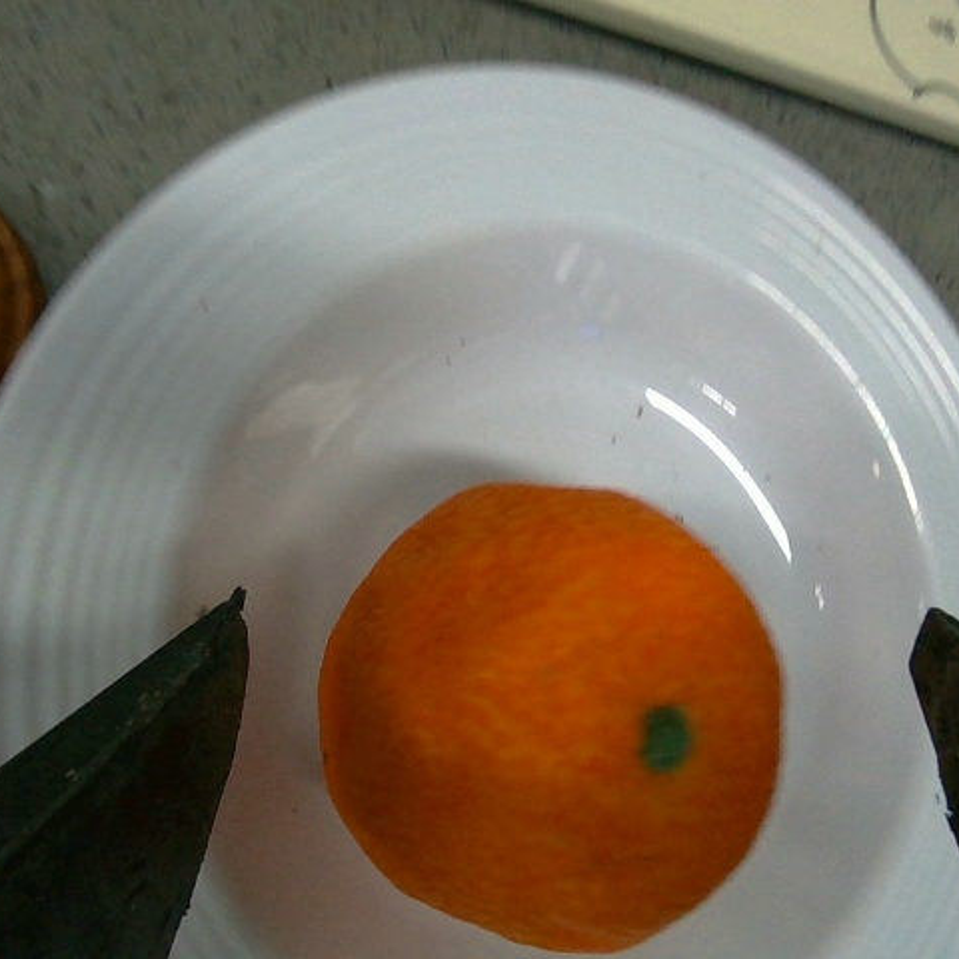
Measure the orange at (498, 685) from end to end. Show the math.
True span ≈ 6.2 cm
Opposite edges: (346, 609), (764, 818)
Apparent span = √((764 - 346)² + (818 - 609)²) = 467 px
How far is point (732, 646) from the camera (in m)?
0.107
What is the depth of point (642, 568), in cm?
10.6
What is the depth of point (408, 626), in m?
0.101
